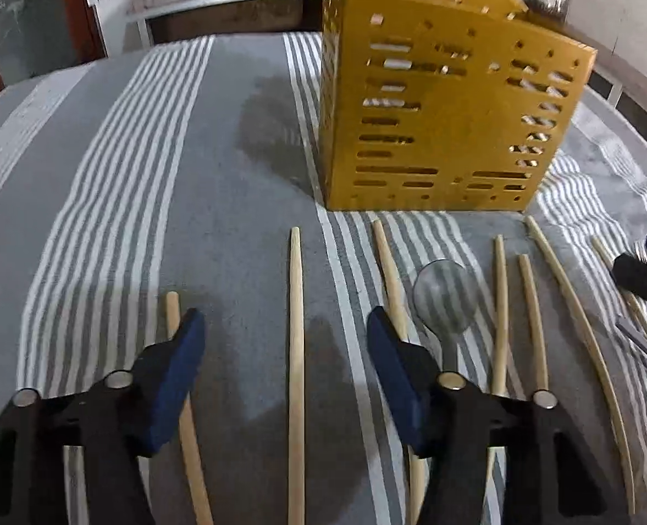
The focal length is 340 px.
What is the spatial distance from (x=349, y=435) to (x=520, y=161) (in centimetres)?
18.2

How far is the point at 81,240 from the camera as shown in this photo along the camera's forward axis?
0.17m

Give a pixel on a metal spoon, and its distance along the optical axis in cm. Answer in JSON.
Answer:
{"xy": [442, 290], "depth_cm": 17.0}

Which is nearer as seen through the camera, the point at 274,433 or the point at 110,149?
the point at 274,433

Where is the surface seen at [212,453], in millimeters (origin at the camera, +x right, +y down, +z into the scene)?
(-42, 79, 117)

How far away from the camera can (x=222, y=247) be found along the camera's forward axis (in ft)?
0.57

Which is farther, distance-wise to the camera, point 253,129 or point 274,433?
point 253,129

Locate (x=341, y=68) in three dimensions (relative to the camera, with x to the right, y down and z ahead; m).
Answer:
(0.010, -0.083, 0.129)

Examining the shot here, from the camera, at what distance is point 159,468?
0.357 ft

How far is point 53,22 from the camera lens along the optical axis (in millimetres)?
752

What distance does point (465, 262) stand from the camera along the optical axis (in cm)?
18.2

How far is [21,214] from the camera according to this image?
0.17 m

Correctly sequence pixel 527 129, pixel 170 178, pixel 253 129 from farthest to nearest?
pixel 253 129 → pixel 170 178 → pixel 527 129

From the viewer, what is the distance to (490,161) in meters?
0.18

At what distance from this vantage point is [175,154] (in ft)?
0.71

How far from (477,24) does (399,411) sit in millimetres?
151

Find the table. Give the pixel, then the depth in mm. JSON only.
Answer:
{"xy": [117, 212], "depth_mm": 181}

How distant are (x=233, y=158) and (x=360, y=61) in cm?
12.1

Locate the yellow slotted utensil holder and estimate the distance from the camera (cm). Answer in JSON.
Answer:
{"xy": [442, 100], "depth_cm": 14.3}

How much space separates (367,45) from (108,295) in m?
0.17
